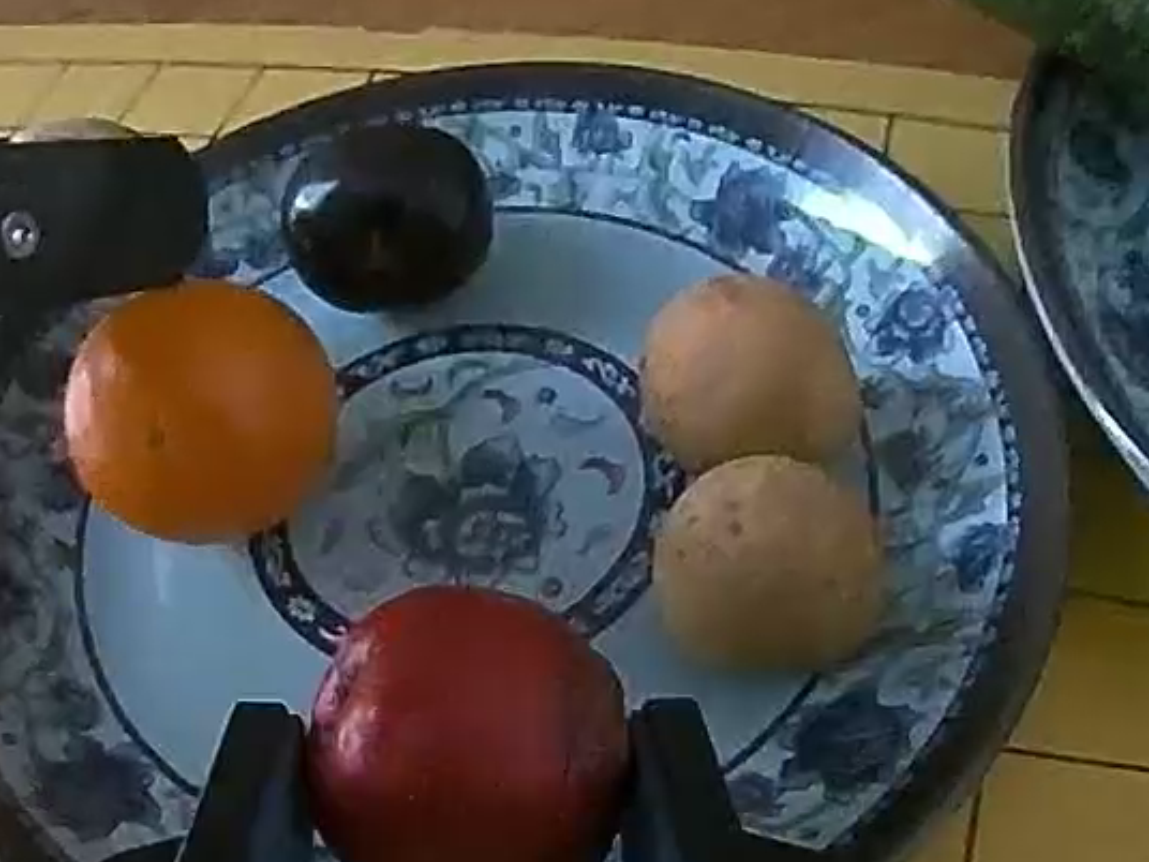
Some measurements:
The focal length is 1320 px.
How wide is the dark plum located at [391, 217] where the fingers would close on it, in millimeters?
29mm

Looking at this photo, is the red fruit located at [466, 747] or the dark plum located at [391, 217] farther from where the picture was taken?
The dark plum

